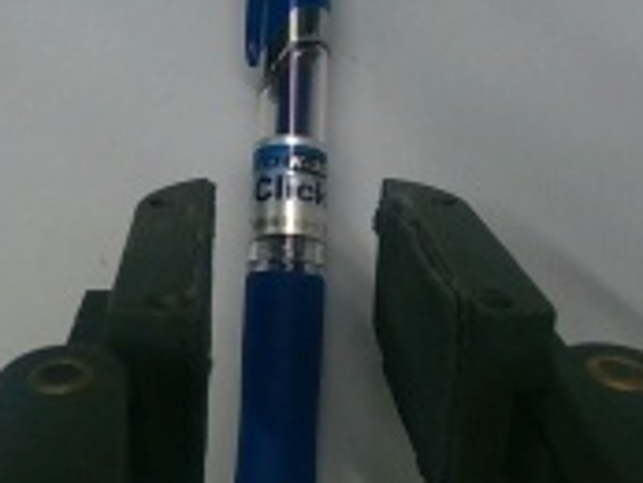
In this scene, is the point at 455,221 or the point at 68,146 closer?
the point at 455,221

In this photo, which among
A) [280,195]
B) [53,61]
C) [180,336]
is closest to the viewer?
[180,336]

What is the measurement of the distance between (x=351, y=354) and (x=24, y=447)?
0.070 m

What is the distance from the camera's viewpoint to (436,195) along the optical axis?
0.096 metres

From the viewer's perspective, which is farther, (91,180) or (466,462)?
(91,180)

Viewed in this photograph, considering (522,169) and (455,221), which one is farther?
(522,169)

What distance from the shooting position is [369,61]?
135 mm

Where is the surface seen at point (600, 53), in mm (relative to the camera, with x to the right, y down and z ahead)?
(43, -29, 130)

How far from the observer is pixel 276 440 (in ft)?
0.371

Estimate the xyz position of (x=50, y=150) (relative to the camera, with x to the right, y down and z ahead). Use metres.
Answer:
(-0.049, -0.016, 0.140)

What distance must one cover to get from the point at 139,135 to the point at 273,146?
29 mm

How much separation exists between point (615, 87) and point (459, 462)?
0.244 feet

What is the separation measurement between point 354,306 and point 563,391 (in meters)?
0.057

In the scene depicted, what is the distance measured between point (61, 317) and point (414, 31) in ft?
0.249

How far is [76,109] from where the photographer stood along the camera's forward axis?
141mm

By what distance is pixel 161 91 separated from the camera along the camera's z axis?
5.49 inches

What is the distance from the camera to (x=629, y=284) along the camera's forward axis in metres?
0.121

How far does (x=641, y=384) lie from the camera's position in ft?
0.238

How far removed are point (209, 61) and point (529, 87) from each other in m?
0.053

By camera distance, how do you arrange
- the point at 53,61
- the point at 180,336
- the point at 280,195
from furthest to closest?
the point at 53,61
the point at 280,195
the point at 180,336

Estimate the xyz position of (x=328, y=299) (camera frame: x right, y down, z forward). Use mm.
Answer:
(1, 9, 127)

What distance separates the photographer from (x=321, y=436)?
122 mm

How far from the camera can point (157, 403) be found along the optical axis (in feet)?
0.238
